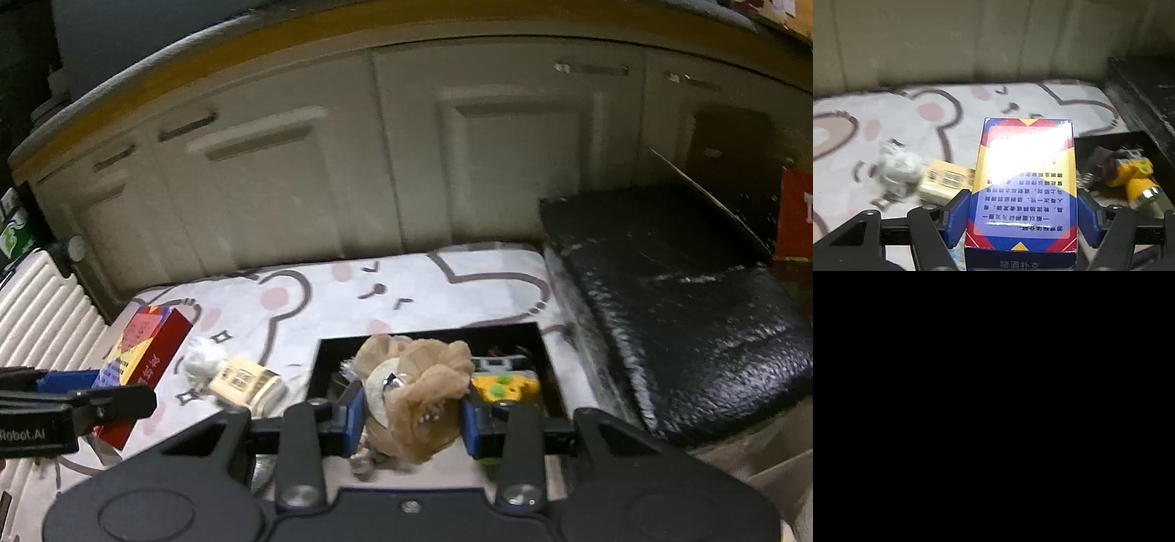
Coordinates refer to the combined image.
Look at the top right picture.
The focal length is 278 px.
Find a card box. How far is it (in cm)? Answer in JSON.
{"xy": [1027, 179], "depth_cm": 13.7}
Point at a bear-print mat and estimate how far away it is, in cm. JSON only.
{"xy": [822, 142], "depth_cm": 34.8}
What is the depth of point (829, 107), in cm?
40.1
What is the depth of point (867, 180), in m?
0.328
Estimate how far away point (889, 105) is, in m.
0.440
